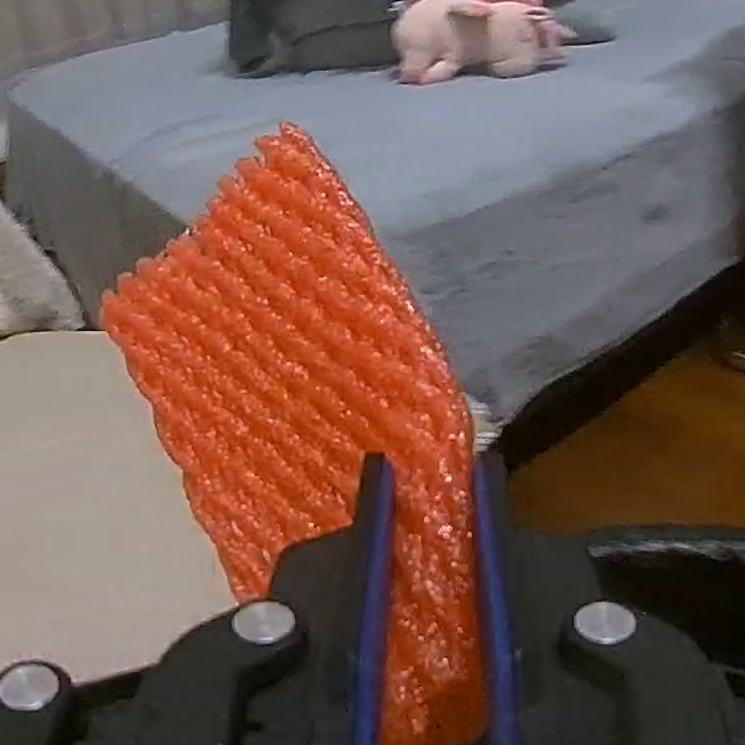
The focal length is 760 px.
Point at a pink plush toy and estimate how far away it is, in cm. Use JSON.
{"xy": [506, 32], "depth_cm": 123.3}
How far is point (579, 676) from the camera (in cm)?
7.2
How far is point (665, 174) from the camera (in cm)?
107.8
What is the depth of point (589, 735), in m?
0.06
